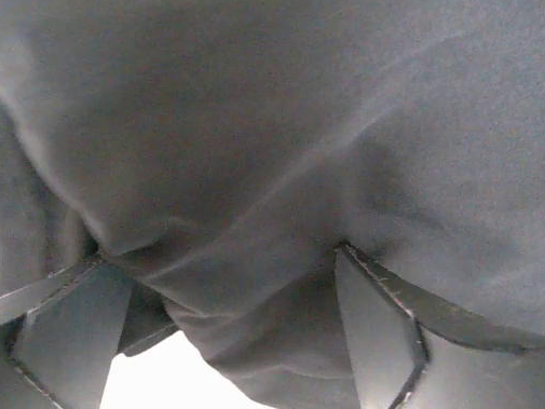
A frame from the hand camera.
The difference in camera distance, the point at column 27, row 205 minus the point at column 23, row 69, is 0.021 m.
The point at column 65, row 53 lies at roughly 0.098 m from the camera.
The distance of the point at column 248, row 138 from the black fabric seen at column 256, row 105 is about 0.009 m.
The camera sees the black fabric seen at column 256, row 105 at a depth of 0.110 m.
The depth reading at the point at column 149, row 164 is 0.115 m.
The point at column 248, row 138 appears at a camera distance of 0.114 m.
